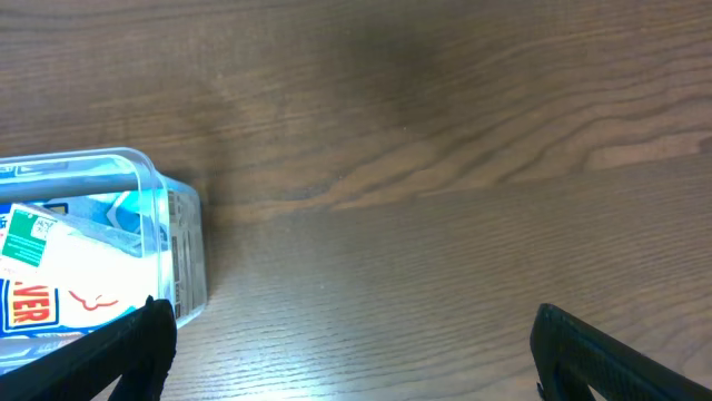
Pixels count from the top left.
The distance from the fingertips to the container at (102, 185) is ten inches.
